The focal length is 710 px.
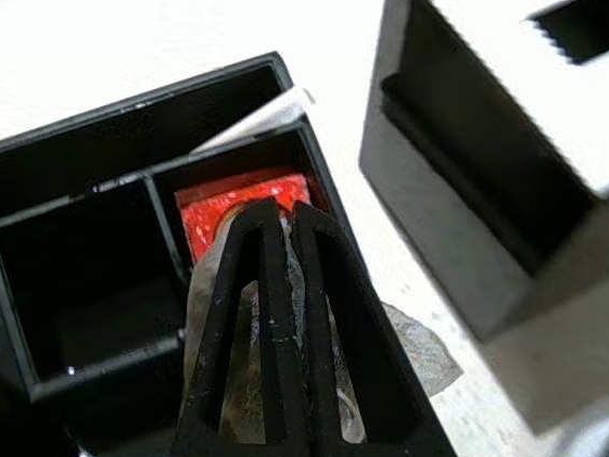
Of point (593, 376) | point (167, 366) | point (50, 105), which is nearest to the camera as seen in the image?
point (167, 366)

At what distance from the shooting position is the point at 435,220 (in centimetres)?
36.9

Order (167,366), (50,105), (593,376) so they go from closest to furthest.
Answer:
(167,366), (593,376), (50,105)

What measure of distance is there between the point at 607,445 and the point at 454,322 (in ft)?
0.307

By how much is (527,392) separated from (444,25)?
19.3 centimetres

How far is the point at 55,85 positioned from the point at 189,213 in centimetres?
16.6

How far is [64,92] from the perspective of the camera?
445 millimetres

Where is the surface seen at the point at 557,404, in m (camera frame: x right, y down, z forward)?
(0.127, 0.090, 0.371)

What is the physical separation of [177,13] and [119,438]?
11.23 inches

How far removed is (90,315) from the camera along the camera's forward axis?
0.372 meters

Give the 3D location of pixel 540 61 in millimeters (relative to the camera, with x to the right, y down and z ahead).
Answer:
(87, -62, 279)

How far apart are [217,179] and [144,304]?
0.082 meters

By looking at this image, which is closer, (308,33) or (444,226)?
(444,226)

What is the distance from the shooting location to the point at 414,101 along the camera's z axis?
0.334 metres

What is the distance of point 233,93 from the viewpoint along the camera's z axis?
0.357 m

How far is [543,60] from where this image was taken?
11.02 inches

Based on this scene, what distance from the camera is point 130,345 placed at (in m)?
0.363

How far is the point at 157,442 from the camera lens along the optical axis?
1.131 feet

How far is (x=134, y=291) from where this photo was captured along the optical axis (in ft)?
1.252

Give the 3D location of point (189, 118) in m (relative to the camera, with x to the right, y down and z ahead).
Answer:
(-0.059, -0.055, 0.358)

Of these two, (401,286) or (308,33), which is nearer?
(401,286)

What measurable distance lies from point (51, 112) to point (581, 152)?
317 millimetres

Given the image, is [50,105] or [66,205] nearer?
[66,205]
